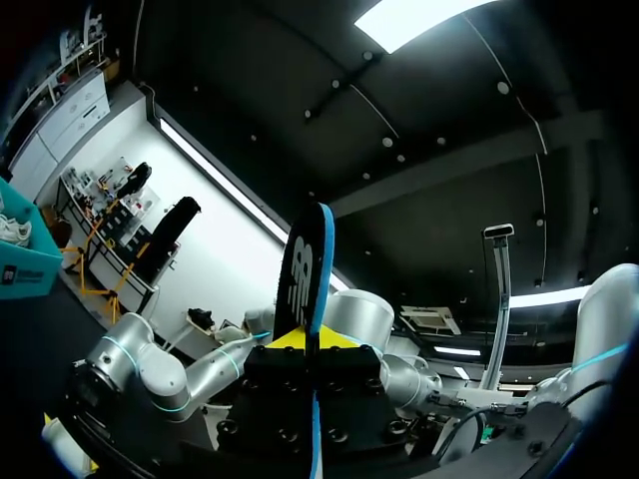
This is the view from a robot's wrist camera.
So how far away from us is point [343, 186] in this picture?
The camera sees point [343, 186] at a depth of 2.88 m.
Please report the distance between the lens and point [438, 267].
Measured from the camera, point [438, 267] is 3.01 m away.
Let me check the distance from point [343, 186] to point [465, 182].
The actual distance between point [343, 186] and point [465, 182] is close to 1.64 m.
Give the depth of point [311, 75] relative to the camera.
In camera coordinates, point [311, 75] has a depth of 1.78 m.
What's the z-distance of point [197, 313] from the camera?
The estimated depth of point [197, 313] from the camera is 2.21 m.
